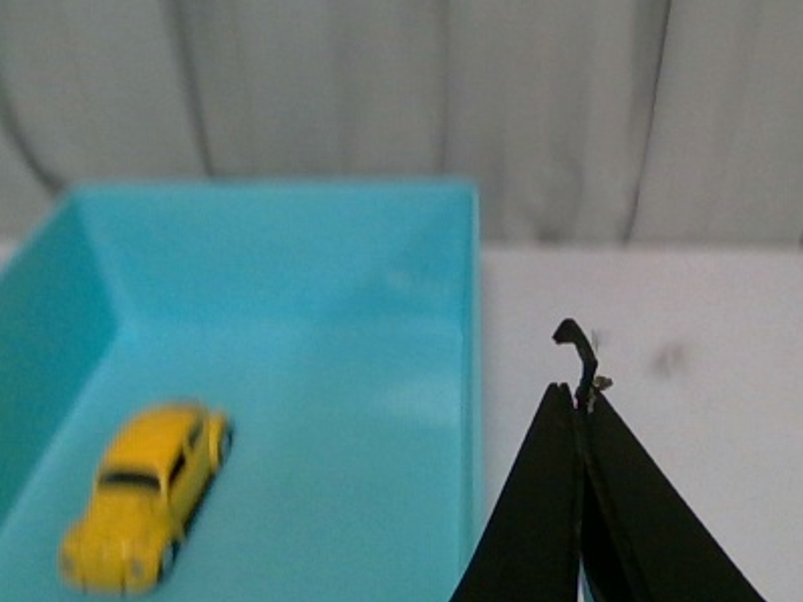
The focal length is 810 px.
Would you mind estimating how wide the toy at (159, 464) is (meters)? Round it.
0.05
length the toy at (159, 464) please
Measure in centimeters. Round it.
10
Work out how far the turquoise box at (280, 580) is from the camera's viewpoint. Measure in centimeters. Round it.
36
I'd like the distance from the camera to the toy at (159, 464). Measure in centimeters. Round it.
37
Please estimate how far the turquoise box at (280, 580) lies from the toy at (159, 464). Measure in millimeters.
77
